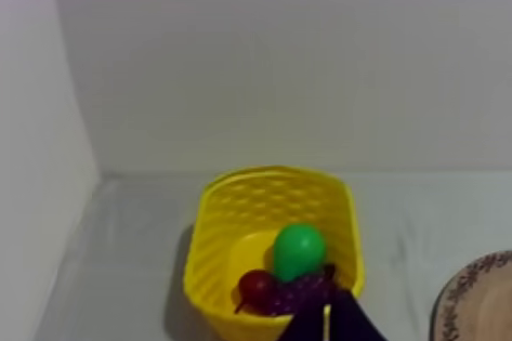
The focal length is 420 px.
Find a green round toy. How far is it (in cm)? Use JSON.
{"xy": [300, 249], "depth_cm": 53.4}
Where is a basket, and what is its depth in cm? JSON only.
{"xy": [258, 199], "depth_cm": 58.1}
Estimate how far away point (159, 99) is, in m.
0.630
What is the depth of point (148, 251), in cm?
59.6
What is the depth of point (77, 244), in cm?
59.4
